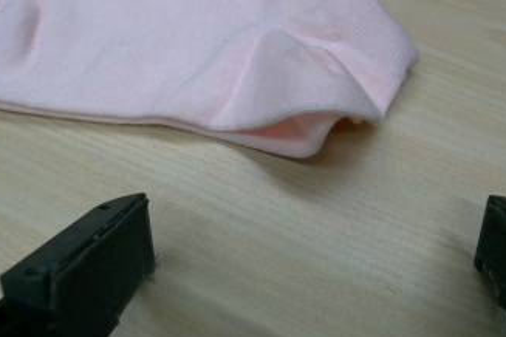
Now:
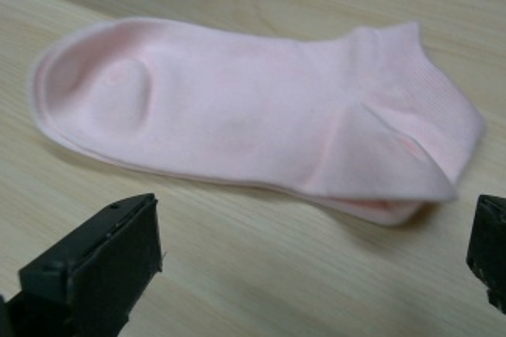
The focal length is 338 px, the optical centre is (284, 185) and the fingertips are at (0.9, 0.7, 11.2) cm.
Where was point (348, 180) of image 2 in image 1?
[258, 105]
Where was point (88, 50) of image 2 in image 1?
out of view
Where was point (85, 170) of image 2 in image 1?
out of view
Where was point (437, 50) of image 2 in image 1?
out of view
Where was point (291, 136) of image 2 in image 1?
[200, 68]
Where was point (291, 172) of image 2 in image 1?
[197, 105]
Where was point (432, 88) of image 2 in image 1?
[359, 12]
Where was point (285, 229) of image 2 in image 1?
[189, 171]
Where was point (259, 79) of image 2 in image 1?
[166, 10]
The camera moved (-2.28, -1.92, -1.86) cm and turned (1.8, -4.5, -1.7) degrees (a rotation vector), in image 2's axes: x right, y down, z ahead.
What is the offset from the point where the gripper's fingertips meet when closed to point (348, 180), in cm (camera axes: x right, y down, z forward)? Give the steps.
Same point in image 1: (258, 105)
Lens distortion: small
Corrected for the turn = (258, 105) rotated by (-1.8, 4.5, 1.7) degrees = (287, 116)
Disparity in y = 116 − 180 = -64 px
Pixels from centre = 116 − 185 = -69 px
Depth = (focal length × move down − pixels from centre × move ahead) / disparity = (338 × (-1.92) − (-69) × (-1.86)) / (-64) = (-648.96 − 128.34) / (-64) = -777.3 / (-64) = 12.1 cm
Right of the camera = (x − centre x) × depth / focal length = (348 − 284) × 12.1 / 338 = 2.3 cm
Down from the camera = (y − centre y) × depth / focal length = (180 − 185) × 12.1 / 338 = -0.2 cm
From the fingertips = (right, down, depth) − fingertips = (2.3, -0.2, 12.1) − (0.9, 0.7, 11.2) = (1.4, -0.9, 0.9) cm
Would closing now pinch that exact spot? maybe
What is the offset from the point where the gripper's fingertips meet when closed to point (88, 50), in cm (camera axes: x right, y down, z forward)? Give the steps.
Same point in image 1: out of view, so can't triangulate
Estimated depth ≈ 18.0 cm
Right of the camera = (x − centre x) × depth / focal length = (88 − 284) × 18.0 / 338 = -10.4 cm
Down from the camera = (y − centre y) × depth / focal length = (50 − 185) × 18.0 / 338 = -7.2 cm
From the fingertips = (right, down, depth) − fingertips = (-10.4, -7.2, 18.0) − (0.9, 0.7, 11.2) = (-11.3, -7.9, 6.8) cm
Would closing now pinch that exact spot? no
